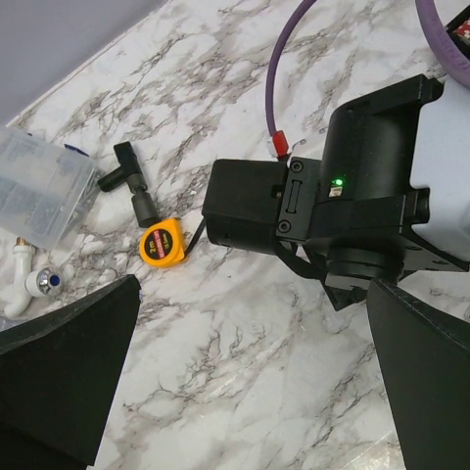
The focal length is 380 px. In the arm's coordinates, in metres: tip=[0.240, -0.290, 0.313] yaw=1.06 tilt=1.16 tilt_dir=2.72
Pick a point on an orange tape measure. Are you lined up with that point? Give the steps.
Orange tape measure: pixel (161, 244)
Spot straight below the gripper: (322, 328)
Gap right in the picture ≈ -0.195 m
Gap up in the picture ≈ 0.104 m
Picture right, in the arm's axes = (cos(yaw), sin(yaw)) = (cos(1.06), sin(1.06)) = (0.489, 0.872)
Picture up, in the arm's axes = (-sin(yaw), cos(yaw)) = (-0.872, 0.489)
Move = gap right · picture right + gap up · picture up = -0.195 · (0.489, 0.872) + 0.104 · (-0.872, 0.489) = (-0.186, -0.119) m
Target = tip + move = (0.240, -0.290) + (-0.186, -0.119) = (0.054, -0.409) m
Length of the move = √((-0.186)² + (-0.119)²) = 0.221 m
Lined up (within 0.02 m)? 0.221 ≥ 0.02, so no
